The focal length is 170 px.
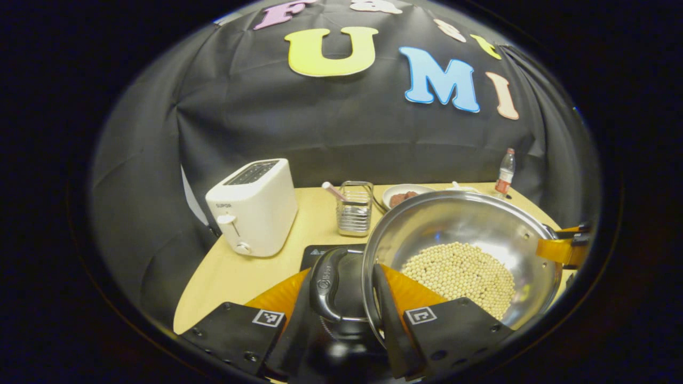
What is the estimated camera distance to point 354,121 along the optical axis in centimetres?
51.1

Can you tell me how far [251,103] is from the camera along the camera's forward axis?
17.68 inches

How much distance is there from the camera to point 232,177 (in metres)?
0.315

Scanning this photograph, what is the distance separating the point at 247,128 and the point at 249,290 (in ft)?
1.832

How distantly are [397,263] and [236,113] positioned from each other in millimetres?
668

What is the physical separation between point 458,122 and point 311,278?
0.727 m

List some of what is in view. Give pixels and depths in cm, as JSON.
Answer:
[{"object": "pot", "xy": [461, 250], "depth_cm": 19.3}, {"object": "cooktop", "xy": [317, 252], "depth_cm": 28.4}]

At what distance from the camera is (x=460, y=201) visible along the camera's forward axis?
203 millimetres

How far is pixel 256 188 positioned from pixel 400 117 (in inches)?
20.08

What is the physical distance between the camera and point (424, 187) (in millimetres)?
543

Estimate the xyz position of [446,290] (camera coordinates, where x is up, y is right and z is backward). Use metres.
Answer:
(-0.127, 0.124, -0.142)

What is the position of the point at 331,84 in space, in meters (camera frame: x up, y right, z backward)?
(0.404, -0.033, -0.442)

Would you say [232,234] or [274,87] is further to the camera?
[274,87]

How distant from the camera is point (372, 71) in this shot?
1.377 ft

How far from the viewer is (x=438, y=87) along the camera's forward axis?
0.432m

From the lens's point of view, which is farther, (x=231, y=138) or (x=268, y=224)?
(x=231, y=138)

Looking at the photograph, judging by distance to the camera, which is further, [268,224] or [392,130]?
[392,130]

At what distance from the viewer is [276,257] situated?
326 millimetres
